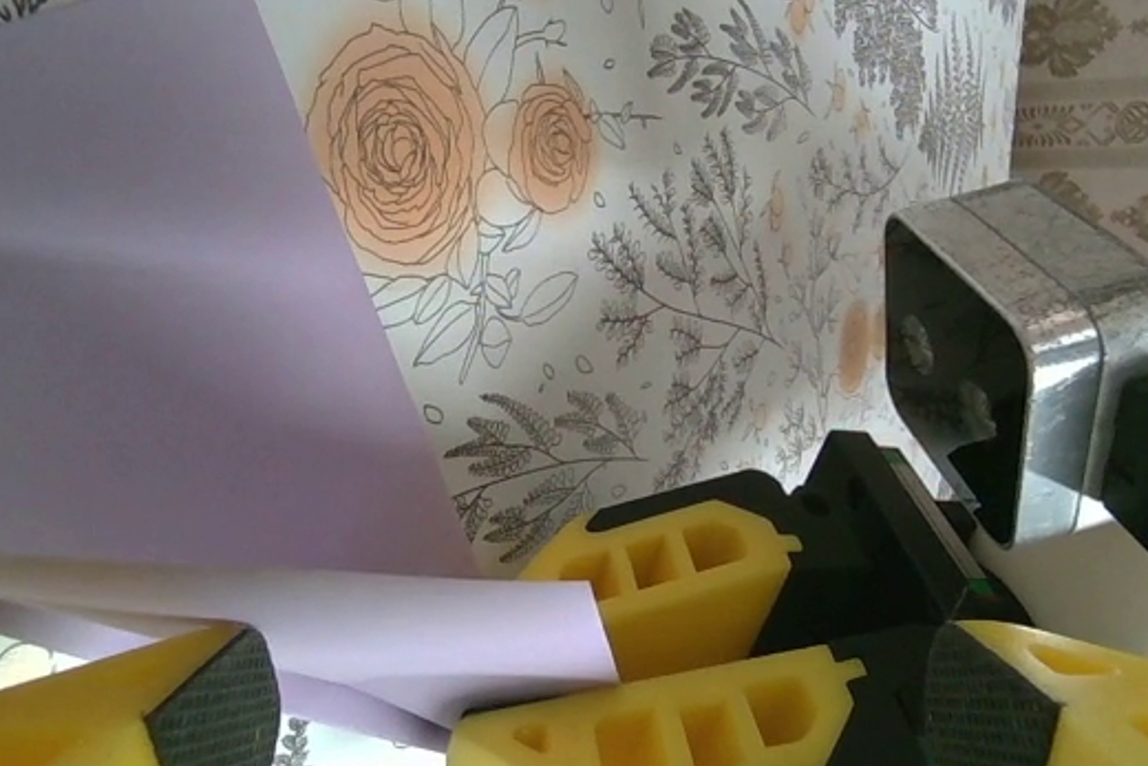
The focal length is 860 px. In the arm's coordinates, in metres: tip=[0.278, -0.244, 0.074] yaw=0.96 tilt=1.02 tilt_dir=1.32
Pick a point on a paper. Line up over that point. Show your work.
Paper: pixel (115, 327)
Going straight down, the gripper lands at: (265, 559)
Offset right in the picture ≈ -0.019 m
Offset up in the picture ≈ 0.037 m
Picture right, in the arm's axes = (cos(yaw), sin(yaw)) = (cos(0.96), sin(0.96)) = (0.574, 0.819)
Picture up, in the arm's axes = (-sin(yaw), cos(yaw)) = (-0.819, 0.574)
Move = offset right * picture right + offset up * picture up = -0.019 * (0.574, 0.819) + 0.037 * (-0.819, 0.574) = (-0.041, 0.006) m
Target = tip + move = (0.278, -0.244) + (-0.041, 0.006) = (0.237, -0.238) m
Length of the move = sqrt((-0.041)^2 + 0.006^2) = 0.041 m
Lined up before moving (within 0.02 m)? 0.041 >= 0.02, so no
